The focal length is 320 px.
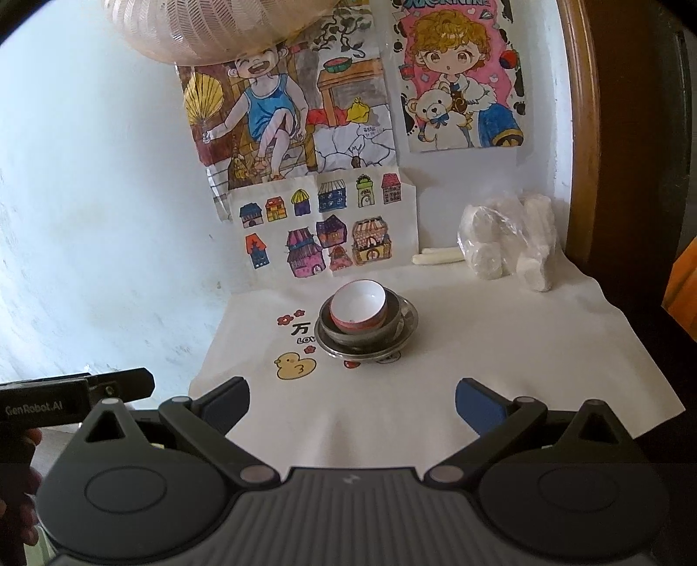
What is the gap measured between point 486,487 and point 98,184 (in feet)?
2.727

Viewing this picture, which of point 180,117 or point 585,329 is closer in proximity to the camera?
point 585,329

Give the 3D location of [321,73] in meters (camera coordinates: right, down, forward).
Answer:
(-0.055, -0.407, 0.466)

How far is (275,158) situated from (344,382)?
421 millimetres

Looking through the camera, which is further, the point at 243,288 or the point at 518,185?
the point at 243,288

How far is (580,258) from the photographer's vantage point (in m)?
0.566

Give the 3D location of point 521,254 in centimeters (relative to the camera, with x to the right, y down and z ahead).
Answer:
(30.6, -8.6, 52.5)

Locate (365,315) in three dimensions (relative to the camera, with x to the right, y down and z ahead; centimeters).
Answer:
(1.9, 2.0, 47.1)

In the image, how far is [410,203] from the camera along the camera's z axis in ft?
2.031

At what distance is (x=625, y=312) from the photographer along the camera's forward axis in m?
0.591

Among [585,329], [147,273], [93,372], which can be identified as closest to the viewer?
[585,329]

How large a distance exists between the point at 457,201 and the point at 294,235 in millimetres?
344

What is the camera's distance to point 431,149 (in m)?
0.556

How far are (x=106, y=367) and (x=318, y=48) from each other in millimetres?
1112

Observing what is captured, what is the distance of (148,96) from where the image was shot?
1.462 feet

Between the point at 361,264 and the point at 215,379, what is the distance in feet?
1.249

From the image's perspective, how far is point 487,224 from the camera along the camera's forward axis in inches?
21.33

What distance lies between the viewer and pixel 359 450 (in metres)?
0.361

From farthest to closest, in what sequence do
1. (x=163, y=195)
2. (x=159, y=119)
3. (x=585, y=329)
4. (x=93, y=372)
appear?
1. (x=93, y=372)
2. (x=163, y=195)
3. (x=159, y=119)
4. (x=585, y=329)

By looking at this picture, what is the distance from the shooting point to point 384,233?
65.4 centimetres

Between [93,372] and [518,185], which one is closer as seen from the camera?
[518,185]

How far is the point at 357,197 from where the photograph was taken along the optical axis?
610 millimetres

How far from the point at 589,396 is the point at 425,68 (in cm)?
59.9
